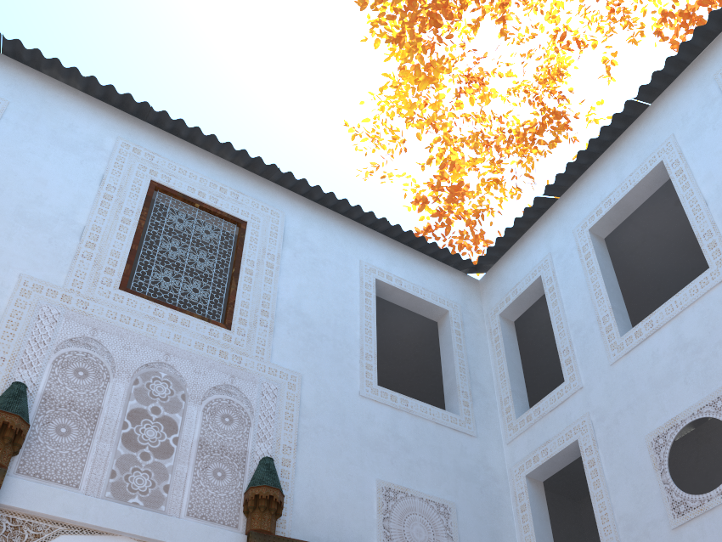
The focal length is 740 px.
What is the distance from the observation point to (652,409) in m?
3.88

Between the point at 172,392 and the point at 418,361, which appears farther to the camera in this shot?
the point at 418,361

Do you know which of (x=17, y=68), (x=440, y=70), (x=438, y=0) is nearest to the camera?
(x=17, y=68)

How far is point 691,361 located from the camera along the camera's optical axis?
3.79m

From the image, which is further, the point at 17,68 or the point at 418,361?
the point at 418,361

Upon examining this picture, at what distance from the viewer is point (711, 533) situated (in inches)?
128

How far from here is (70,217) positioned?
4.24 metres

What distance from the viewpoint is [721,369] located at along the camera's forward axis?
360 cm

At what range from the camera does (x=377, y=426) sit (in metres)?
4.41

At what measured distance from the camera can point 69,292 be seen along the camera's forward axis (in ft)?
12.7

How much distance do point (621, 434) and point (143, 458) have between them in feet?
8.30

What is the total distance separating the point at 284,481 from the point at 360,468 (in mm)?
520

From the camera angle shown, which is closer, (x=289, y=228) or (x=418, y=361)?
(x=289, y=228)

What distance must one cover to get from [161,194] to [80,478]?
2062 mm

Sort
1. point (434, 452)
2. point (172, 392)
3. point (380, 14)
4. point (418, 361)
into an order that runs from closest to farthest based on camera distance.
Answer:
point (172, 392), point (434, 452), point (418, 361), point (380, 14)

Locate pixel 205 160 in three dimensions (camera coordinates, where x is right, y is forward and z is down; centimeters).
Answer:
(-105, 520, -73)

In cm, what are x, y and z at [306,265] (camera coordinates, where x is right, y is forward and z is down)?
(-36, 505, -3)

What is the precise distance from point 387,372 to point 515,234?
1.89 metres

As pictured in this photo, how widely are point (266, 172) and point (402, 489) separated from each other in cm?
251

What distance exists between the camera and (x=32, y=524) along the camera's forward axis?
302 cm

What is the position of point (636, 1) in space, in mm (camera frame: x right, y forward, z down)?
(4077, 11453, -3944)

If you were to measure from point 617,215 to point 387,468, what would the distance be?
2285mm

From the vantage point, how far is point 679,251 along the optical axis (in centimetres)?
588
